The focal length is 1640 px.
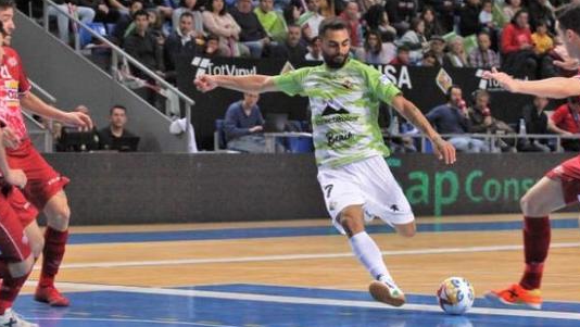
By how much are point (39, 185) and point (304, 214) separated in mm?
15483

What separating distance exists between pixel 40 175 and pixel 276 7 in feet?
57.8

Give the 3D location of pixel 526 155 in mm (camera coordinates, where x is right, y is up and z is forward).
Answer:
(4366, 140, 30233)

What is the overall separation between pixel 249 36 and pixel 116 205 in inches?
177

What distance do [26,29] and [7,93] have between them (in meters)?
16.1

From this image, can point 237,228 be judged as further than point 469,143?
No

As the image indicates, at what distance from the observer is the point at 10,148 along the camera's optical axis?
40.2 ft

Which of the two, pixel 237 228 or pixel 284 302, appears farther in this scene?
pixel 237 228

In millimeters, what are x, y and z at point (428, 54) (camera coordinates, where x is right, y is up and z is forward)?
(2540, 1993, 30052)

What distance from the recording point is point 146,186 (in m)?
25.8

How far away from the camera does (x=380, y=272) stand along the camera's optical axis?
1251 centimetres

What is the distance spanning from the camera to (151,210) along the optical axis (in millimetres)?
25868

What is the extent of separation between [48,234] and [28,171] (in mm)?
658

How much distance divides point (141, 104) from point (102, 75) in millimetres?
815

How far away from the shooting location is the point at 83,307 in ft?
41.6

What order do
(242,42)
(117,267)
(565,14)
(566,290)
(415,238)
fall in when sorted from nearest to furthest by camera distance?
(565,14) < (566,290) < (117,267) < (415,238) < (242,42)

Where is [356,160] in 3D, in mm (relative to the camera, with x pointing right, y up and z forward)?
(529, 26, 13005)

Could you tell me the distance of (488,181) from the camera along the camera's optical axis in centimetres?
2988

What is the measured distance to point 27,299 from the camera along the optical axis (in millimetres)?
13557

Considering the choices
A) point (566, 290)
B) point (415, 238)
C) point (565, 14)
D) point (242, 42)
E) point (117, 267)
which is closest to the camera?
point (565, 14)

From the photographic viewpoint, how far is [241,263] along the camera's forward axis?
57.3ft

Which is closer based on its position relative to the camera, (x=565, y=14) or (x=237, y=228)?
(x=565, y=14)

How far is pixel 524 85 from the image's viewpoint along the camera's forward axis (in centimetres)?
1015
